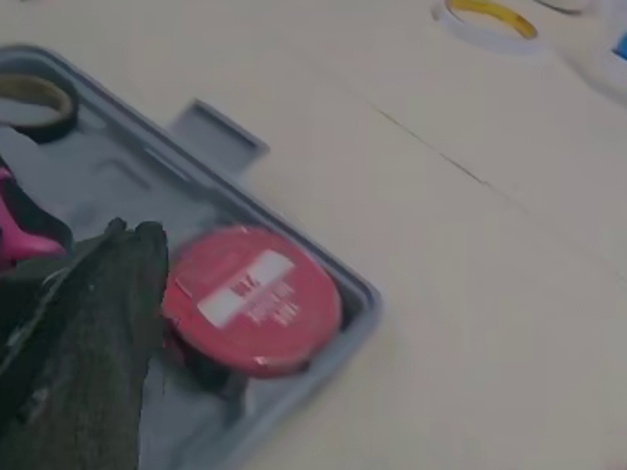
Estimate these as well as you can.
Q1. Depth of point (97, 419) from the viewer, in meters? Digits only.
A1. 0.076

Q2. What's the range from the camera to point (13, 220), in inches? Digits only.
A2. 9.1

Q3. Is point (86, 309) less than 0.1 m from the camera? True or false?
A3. true

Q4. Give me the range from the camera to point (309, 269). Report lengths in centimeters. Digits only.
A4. 24.5

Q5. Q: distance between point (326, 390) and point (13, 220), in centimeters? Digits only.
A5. 11.4

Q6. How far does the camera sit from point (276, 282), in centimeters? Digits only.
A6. 23.6

